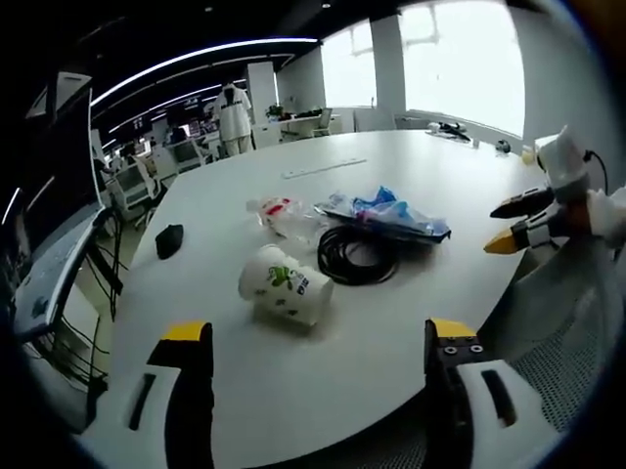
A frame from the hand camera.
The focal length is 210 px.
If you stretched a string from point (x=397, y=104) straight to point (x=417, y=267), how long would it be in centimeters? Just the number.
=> 328.1
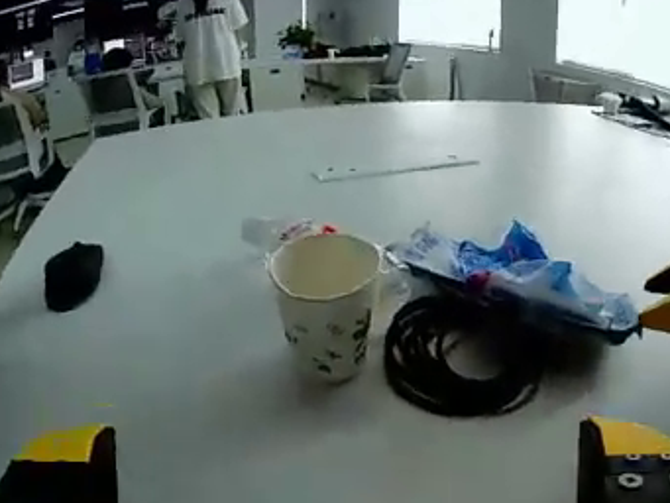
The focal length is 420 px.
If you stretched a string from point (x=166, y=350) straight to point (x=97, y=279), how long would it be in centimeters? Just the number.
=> 13.9
